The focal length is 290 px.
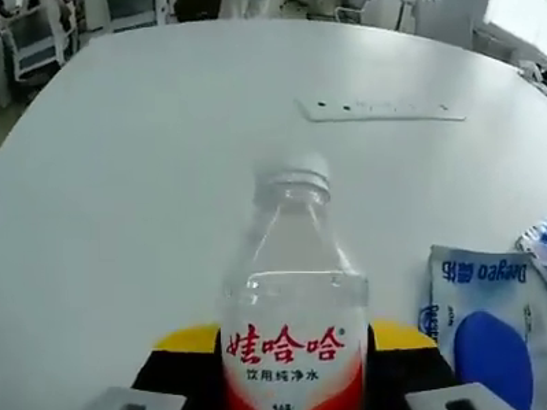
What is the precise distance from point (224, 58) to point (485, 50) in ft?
7.829

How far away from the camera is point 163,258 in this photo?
198 millimetres

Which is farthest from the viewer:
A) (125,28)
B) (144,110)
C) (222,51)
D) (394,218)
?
(125,28)

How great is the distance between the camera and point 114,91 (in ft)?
1.226

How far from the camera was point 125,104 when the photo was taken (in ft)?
1.128

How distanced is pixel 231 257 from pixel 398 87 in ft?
1.366

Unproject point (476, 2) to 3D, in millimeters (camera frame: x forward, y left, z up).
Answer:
(1791, -1973, 2025)

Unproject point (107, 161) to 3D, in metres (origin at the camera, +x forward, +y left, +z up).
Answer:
(0.265, 0.175, 0.044)

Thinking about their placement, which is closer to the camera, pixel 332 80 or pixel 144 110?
pixel 144 110

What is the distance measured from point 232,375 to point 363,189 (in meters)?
0.216

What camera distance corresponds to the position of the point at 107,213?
8.70 inches

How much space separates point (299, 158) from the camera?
0.922 ft

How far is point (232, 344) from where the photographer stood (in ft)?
0.251

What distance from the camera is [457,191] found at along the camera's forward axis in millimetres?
265

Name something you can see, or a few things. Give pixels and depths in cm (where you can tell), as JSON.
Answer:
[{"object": "white worktop", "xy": [122, 173], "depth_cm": 25.5}, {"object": "water bottle", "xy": [294, 338]}]

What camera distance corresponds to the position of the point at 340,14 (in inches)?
100.58

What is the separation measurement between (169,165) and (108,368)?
0.619 feet

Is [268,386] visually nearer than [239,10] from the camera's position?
Yes
